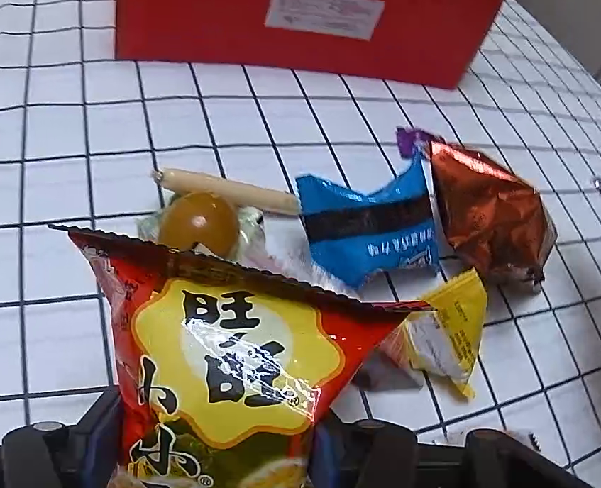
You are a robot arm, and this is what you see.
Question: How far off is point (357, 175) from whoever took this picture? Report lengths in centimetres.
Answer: 33.6

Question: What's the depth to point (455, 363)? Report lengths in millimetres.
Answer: 244

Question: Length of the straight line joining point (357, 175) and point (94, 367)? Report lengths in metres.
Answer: 0.200

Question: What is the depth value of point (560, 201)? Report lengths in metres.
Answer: 0.391

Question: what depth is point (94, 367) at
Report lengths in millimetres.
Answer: 217

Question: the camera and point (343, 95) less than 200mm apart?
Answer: No.

